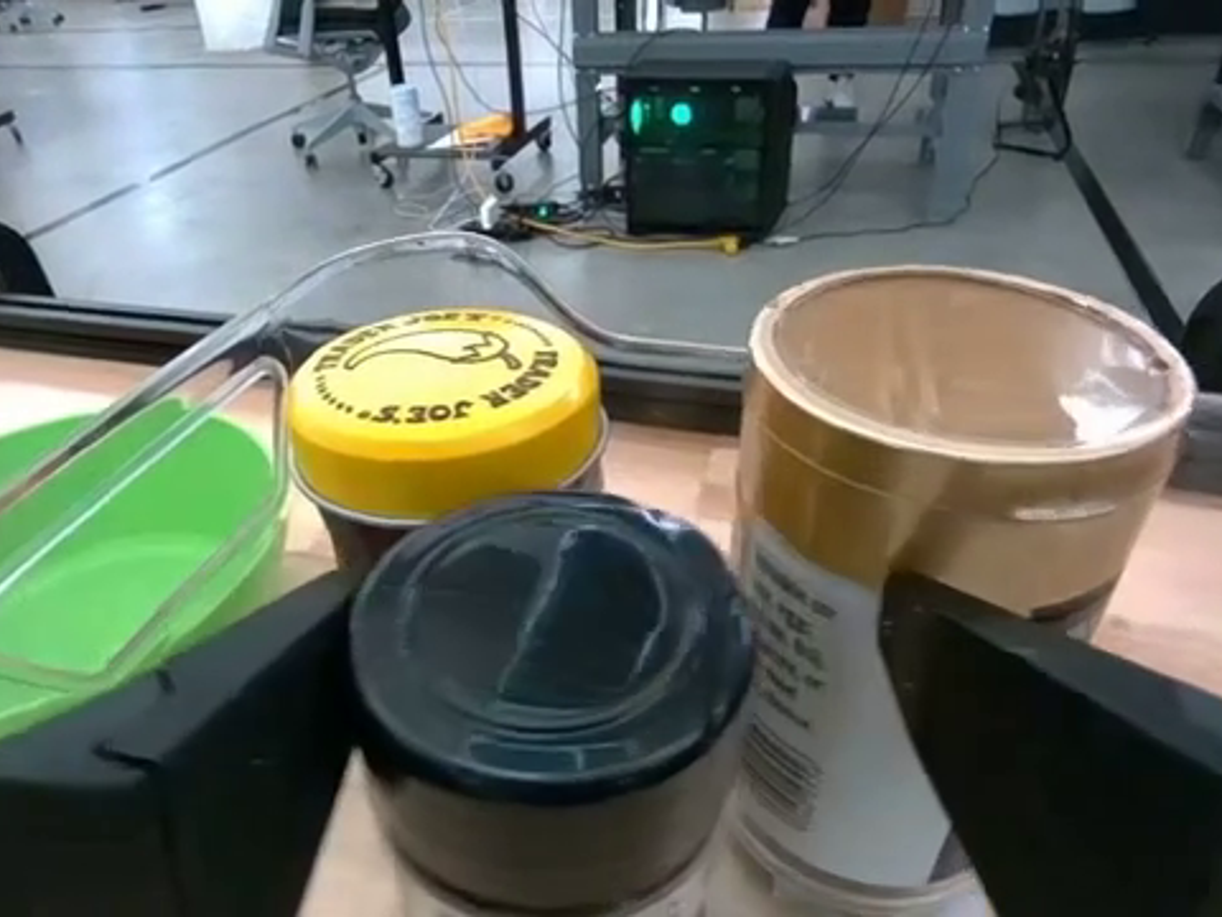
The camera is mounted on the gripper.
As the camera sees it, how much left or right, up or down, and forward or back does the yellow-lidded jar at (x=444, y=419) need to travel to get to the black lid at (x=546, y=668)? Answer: 15 mm to the right, 27 mm down and 29 mm back
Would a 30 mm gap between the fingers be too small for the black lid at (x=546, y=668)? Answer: yes
